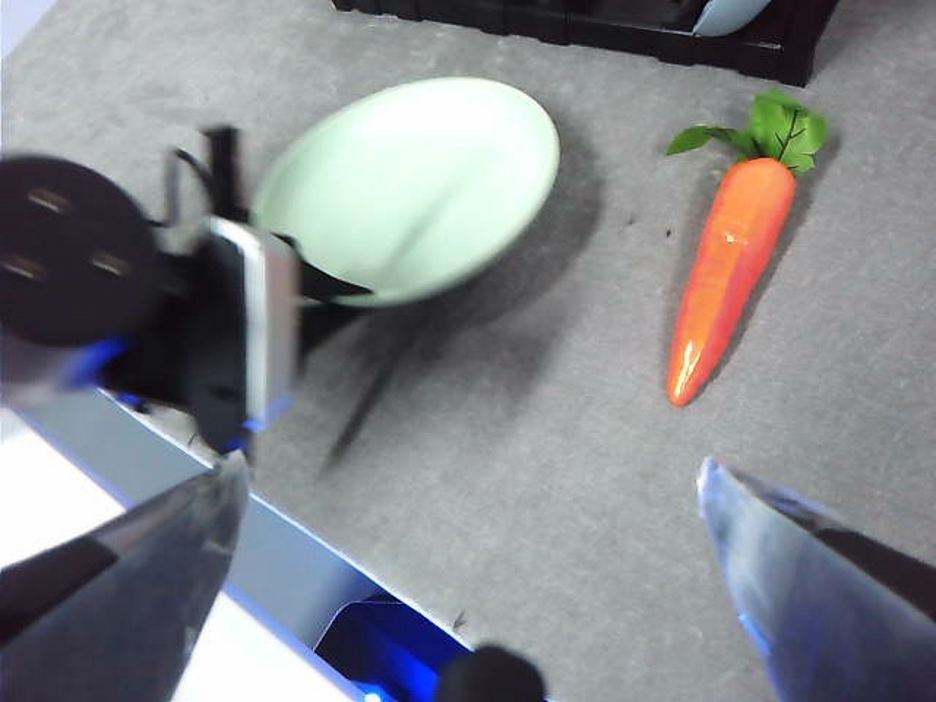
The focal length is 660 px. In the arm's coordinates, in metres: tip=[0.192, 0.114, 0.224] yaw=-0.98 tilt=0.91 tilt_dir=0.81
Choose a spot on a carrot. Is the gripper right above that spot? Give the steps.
Carrot: at (781, 139)
Going straight down, the gripper lands at: (592, 616)
Offset right in the image ≈ 0.125 m
Offset up in the image ≈ 0.238 m
Image right, in the arm's axes = (cos(yaw), sin(yaw)) = (cos(-0.98), sin(-0.98)) = (0.557, -0.830)
Image up, in the arm's axes = (-sin(yaw), cos(yaw)) = (0.830, 0.557)
Move = offset right * image right + offset up * image up = 0.125 * (0.557, -0.830) + 0.238 * (0.830, 0.557) = (0.267, 0.029) m
Target = tip + move = (0.192, 0.114) + (0.267, 0.029) = (0.459, 0.143) m
Distance to move = sqrt(0.267^2 + 0.029^2) = 0.269 m
Lined up (within 0.02 m)? 0.269 >= 0.02, so no
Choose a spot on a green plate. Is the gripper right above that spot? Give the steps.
Green plate: at (414, 186)
Going straight down, the gripper lands at: (592, 616)
Offset right in the image ≈ -0.097 m
Offset up in the image ≈ 0.271 m
Image right, in the arm's axes = (cos(yaw), sin(yaw)) = (cos(-0.98), sin(-0.98)) = (0.557, -0.830)
Image up, in the arm's axes = (-sin(yaw), cos(yaw)) = (0.830, 0.557)
Move = offset right * image right + offset up * image up = -0.097 * (0.557, -0.830) + 0.271 * (0.830, 0.557) = (0.171, 0.231) m
Target = tip + move = (0.192, 0.114) + (0.171, 0.231) = (0.363, 0.345) m
Distance to move = sqrt(0.171^2 + 0.231^2) = 0.287 m
Lined up (within 0.02 m)? 0.287 >= 0.02, so no
